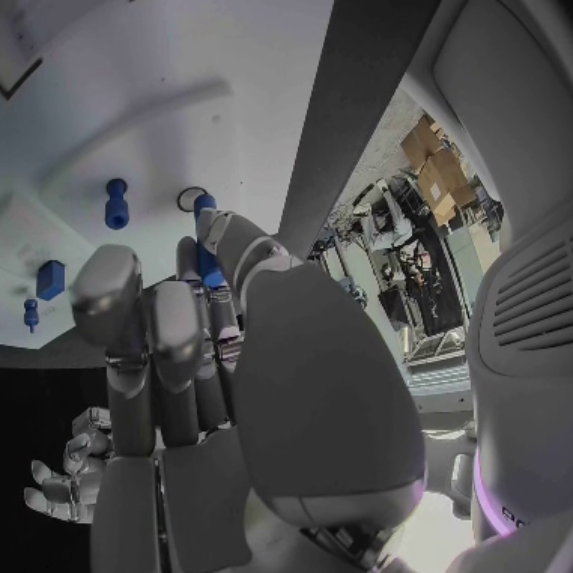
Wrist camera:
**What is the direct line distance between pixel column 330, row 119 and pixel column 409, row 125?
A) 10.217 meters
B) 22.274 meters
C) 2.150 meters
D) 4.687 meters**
C)

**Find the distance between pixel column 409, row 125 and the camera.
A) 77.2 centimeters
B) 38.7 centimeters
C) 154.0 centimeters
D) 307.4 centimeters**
C)

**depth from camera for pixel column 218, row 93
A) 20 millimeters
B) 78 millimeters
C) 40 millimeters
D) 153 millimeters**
B)

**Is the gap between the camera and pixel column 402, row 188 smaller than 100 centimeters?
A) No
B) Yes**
A)

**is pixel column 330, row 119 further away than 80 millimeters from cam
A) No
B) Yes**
B)

